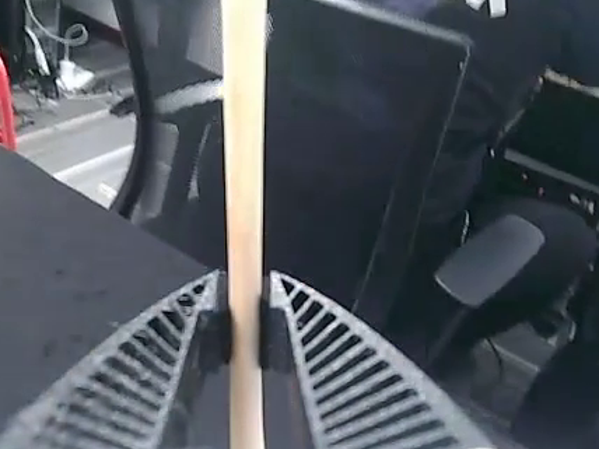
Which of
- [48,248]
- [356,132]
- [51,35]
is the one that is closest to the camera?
[48,248]

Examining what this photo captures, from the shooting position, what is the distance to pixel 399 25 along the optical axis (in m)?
0.539

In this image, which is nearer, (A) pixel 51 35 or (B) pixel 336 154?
(B) pixel 336 154

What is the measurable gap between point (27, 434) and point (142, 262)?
1.386ft

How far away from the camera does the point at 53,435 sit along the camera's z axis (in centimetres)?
8.8

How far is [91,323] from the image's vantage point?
1.457 ft

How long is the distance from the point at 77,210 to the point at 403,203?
303mm

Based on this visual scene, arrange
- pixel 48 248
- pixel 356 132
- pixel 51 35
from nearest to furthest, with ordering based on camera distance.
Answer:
1. pixel 48 248
2. pixel 356 132
3. pixel 51 35

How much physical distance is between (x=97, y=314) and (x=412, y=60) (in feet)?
1.082

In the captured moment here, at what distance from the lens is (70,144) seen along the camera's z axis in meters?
1.767

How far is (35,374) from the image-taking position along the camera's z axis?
404 mm

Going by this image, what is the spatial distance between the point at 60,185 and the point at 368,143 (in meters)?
0.287

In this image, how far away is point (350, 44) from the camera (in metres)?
0.567

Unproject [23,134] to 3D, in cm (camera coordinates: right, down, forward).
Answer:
(-77.5, -25.1, 175.6)

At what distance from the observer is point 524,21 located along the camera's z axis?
715mm

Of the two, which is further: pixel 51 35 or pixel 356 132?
pixel 51 35

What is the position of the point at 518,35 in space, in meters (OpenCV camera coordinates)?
(0.251, -0.217, 0.723)

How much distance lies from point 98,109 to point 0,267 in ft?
5.212

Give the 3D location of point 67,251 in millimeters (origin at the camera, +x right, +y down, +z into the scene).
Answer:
(-180, 20, 492)

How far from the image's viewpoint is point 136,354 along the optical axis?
0.105 meters

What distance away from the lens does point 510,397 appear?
1.265 m
